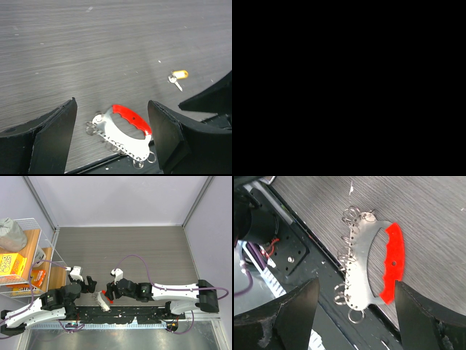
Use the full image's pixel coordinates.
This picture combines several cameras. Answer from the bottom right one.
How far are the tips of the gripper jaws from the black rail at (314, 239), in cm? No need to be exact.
21 centimeters
